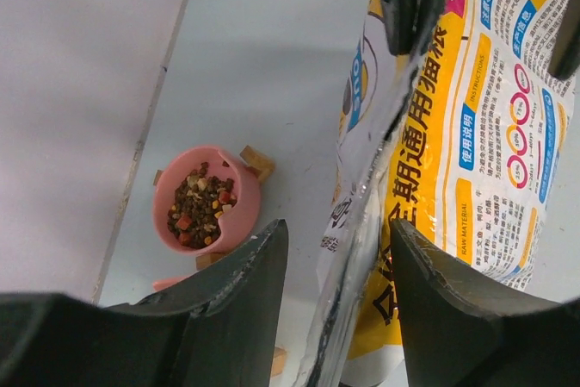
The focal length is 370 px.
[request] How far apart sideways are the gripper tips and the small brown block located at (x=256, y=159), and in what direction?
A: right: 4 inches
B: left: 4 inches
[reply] B
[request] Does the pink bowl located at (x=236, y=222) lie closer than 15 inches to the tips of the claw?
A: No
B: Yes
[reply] B
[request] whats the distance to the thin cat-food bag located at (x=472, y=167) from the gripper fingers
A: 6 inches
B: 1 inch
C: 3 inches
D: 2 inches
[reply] C
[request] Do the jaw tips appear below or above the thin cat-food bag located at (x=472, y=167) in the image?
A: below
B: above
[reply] A
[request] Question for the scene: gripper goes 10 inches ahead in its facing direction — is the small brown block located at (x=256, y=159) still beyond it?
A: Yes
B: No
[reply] B
